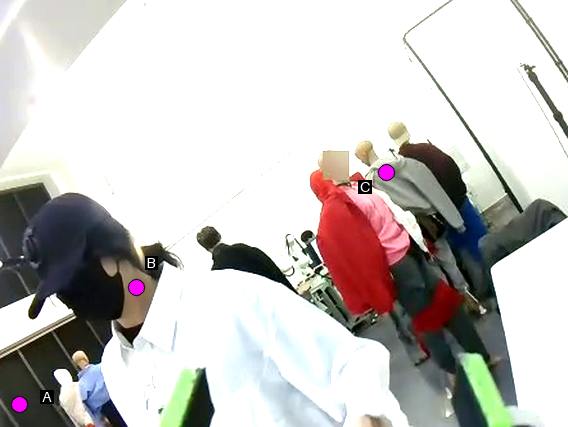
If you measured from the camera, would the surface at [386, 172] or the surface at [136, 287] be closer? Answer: the surface at [136, 287]
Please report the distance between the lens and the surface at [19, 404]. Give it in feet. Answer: around 18.9 feet
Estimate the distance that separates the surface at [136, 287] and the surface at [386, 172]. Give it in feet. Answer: around 8.7 feet
